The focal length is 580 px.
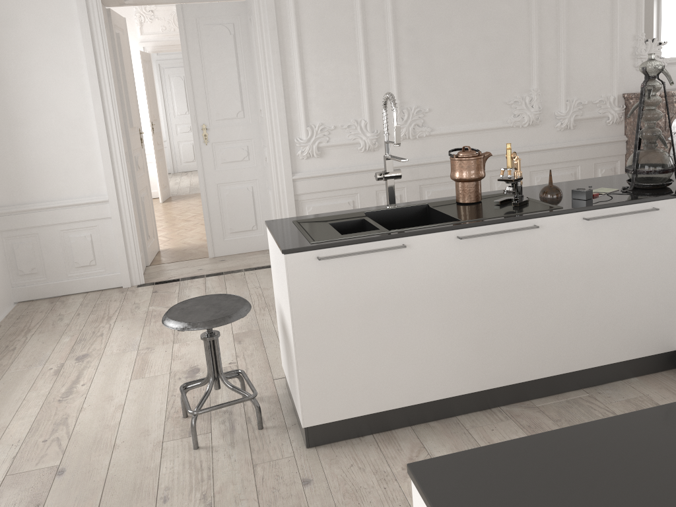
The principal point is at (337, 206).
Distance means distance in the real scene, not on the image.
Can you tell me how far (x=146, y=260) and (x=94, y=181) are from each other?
1.09 meters

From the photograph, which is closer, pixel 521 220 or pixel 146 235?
pixel 521 220

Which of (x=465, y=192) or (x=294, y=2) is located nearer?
(x=465, y=192)

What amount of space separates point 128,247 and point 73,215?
1.68 ft

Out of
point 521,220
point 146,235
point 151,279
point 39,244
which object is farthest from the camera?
point 146,235

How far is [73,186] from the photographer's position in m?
4.85

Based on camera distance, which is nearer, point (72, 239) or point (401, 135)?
point (72, 239)

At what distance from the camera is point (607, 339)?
2.76m

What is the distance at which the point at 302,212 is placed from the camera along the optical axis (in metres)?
5.34

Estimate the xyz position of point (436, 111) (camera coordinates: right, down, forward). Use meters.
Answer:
(0.92, -0.90, 5.48)

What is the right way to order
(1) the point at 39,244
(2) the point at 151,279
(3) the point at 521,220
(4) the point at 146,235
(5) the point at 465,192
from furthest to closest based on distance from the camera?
(4) the point at 146,235
(2) the point at 151,279
(1) the point at 39,244
(5) the point at 465,192
(3) the point at 521,220

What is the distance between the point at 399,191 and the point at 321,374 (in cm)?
325

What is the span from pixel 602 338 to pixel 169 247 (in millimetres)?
4775

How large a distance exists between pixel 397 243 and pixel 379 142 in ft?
10.0

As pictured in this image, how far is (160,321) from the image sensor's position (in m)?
4.16

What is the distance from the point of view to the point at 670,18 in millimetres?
5890

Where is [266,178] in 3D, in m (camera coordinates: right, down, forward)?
(-0.69, -0.27, 5.64)

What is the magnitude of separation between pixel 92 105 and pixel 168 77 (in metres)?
9.11

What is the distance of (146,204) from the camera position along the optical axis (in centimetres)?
581

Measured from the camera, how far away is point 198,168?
18.4ft

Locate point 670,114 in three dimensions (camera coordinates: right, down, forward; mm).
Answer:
(3145, -873, 5521)

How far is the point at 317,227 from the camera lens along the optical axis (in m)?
2.70

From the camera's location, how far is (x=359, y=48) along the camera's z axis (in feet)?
17.1
